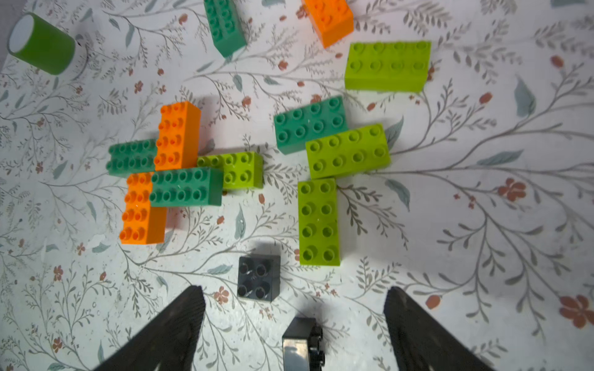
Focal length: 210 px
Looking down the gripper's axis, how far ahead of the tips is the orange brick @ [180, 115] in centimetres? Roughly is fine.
15 centimeters
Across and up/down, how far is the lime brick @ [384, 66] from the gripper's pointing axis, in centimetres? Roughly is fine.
right by 7 centimeters, then up by 9 centimeters
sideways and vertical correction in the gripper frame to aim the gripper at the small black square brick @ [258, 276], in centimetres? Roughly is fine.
left by 3 centimeters, then down by 5 centimeters
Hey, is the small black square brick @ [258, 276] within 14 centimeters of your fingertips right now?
yep
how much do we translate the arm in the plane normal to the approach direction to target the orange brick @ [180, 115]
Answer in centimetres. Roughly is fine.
left by 11 centimeters, then up by 5 centimeters
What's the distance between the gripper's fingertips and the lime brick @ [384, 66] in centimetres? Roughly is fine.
18 centimeters
